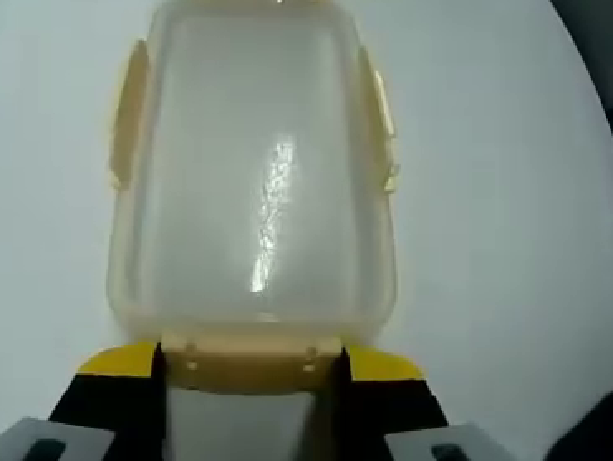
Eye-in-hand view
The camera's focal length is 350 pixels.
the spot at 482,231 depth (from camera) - 0.155 meters.
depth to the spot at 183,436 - 0.114 meters.
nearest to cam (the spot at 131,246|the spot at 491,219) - The spot at 131,246.
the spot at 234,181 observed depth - 0.139 meters.
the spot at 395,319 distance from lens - 0.138 meters.
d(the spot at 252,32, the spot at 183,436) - 0.188 meters.
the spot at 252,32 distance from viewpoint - 0.156 meters.
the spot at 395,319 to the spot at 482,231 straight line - 0.061 meters.
